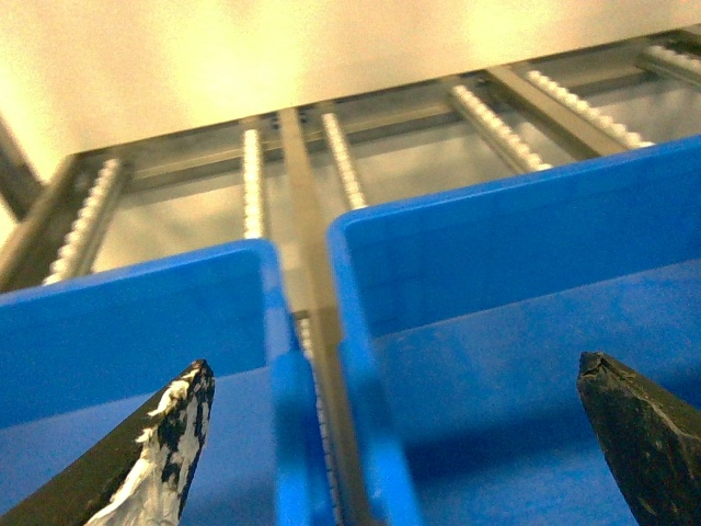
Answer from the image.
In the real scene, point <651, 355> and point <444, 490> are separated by 24.0 cm, point to point.
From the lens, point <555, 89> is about 89.3 cm away.
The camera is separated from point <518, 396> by 40.9 cm.
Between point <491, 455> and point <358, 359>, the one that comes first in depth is point <358, 359>.
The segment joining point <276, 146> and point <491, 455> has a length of 72.8 cm.
